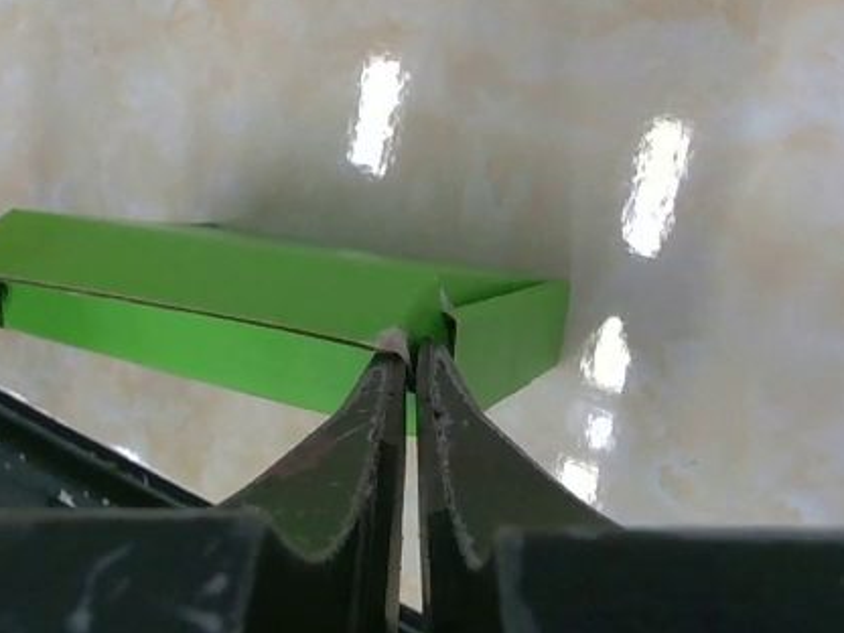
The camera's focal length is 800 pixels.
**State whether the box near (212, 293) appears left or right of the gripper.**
left

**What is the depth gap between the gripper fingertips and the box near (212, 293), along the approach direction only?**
about 1.8cm

